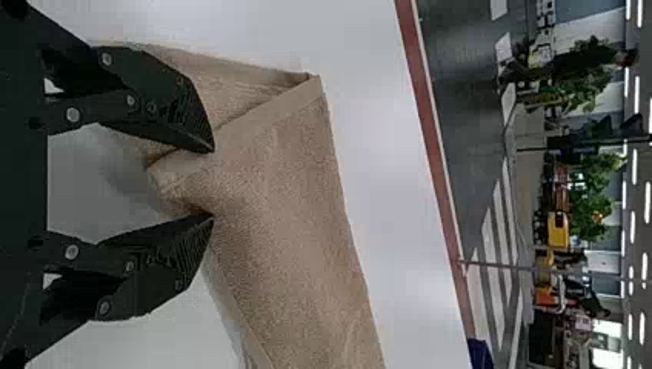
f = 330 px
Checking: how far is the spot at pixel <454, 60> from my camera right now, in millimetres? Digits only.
3680
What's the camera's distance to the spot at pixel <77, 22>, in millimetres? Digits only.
177
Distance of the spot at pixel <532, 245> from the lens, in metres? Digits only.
7.42
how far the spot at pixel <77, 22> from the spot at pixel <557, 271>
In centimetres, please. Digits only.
357
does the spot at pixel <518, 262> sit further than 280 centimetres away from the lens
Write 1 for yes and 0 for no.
1
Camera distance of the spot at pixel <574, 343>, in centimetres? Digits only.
807
